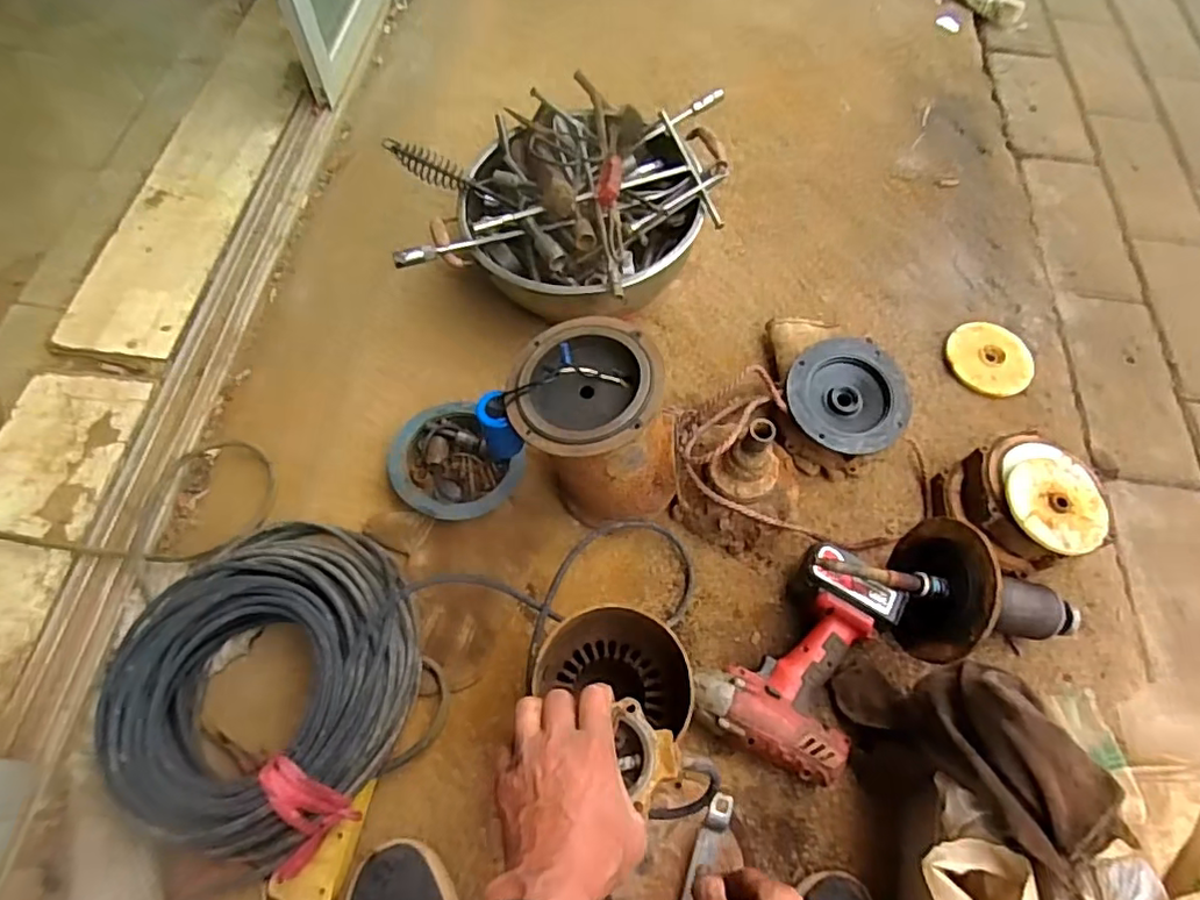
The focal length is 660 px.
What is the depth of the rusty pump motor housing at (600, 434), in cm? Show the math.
Edge pixels: (589, 316), (591, 526)
True span ~ 22.6 cm
Apparent span = sqrt((591 - 589)**2 + (526 - 316)**2) = 210 px
Distance from the camera = focal length * true span / apparent span = 660 * 22.6 / 210 = 71.0 cm
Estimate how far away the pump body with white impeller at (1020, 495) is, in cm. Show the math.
Edge pixels: (930, 504), (1109, 504)
True span ~ 21.2 cm
Apparent span = 1109 - 930 = 179 px
Distance from the camera = focal length * true span / apparent span = 660 * 21.2 / 179 = 78.2 cm
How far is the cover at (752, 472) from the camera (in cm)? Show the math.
Edge pixels: (749, 366), (749, 553)
True span ~ 21.3 cm
Apparent span = 553 - 366 = 187 px
Distance from the camera = focal length * true span / apparent span = 660 * 21.3 / 187 = 75.2 cm
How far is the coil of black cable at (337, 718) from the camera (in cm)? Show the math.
Edge pixels: (378, 543), (151, 831)
True span ~ 35.9 cm
Apparent span = sqrt((378 - 151)**2 + (831 - 543)**2) = 367 px
Distance from the camera = focal length * true span / apparent span = 660 * 35.9 / 367 = 64.6 cm
